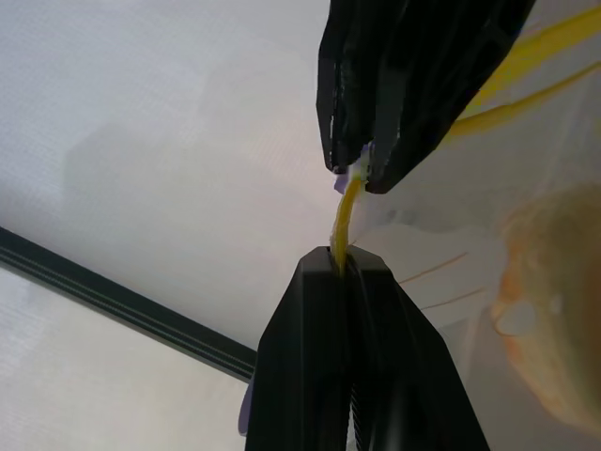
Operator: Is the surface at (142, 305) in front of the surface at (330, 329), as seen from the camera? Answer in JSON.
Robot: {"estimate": false}
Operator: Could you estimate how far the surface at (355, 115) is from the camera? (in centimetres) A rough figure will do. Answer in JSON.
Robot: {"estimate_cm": 9}
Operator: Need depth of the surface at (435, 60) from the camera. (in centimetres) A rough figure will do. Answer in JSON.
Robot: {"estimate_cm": 7}
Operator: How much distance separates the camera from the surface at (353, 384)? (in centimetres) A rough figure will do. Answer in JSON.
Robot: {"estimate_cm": 7}
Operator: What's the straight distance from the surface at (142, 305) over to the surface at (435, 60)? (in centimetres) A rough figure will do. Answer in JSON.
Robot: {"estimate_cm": 79}
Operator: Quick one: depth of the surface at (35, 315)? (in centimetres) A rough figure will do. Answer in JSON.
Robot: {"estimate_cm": 72}
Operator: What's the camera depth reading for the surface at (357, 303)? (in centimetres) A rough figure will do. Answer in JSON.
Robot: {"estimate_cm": 7}
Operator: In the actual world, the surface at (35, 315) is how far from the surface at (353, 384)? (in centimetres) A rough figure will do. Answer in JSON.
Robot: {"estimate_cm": 86}
